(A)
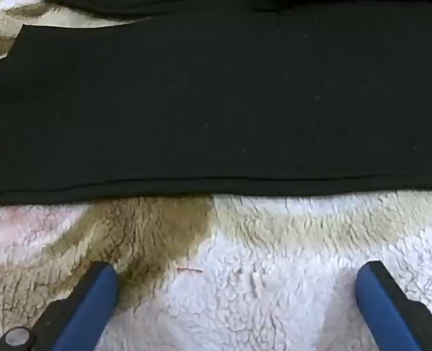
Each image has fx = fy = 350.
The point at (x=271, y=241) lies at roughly 124 millimeters from the camera.
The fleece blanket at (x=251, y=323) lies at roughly 105 millimeters from the camera.
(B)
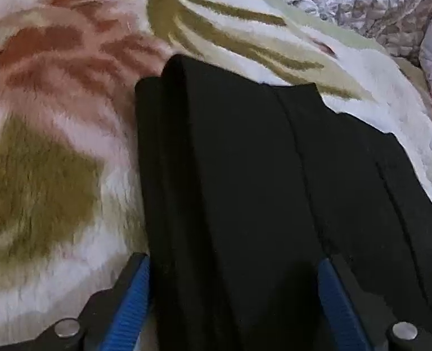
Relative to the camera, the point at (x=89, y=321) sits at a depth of 78 millimeters.
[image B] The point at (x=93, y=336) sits 72 millimeters from the camera.
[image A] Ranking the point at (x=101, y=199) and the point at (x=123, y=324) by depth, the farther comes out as the point at (x=101, y=199).
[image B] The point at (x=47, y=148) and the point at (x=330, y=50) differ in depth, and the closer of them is the point at (x=47, y=148).
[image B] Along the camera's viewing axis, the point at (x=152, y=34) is 231 millimeters out.
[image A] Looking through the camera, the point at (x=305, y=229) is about 126 millimeters away.
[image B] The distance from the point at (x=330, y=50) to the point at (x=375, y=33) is 240 millimeters.
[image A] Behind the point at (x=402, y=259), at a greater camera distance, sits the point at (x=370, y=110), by 44 millimeters.
